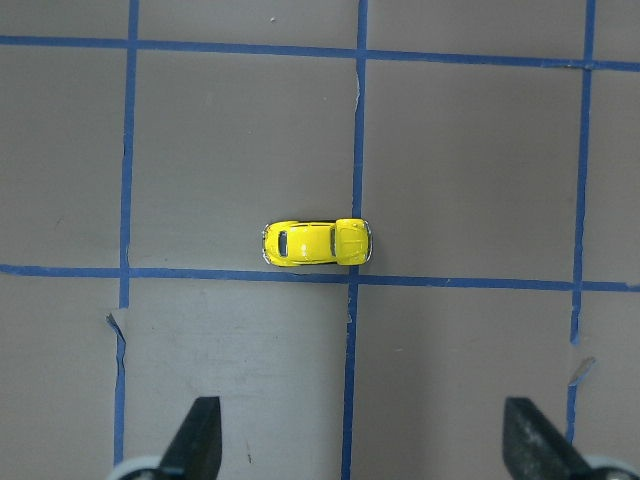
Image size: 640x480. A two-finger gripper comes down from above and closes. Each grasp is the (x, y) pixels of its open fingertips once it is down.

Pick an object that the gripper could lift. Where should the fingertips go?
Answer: [[317, 213], [318, 271]]

